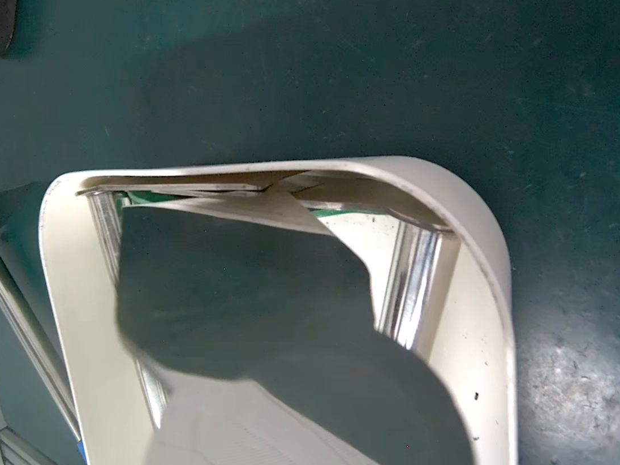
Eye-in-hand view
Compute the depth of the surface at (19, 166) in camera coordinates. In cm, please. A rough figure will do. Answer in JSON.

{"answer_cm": 38}

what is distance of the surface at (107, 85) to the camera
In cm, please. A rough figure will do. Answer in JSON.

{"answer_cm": 28}

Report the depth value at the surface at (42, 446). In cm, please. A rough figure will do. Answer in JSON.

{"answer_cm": 52}

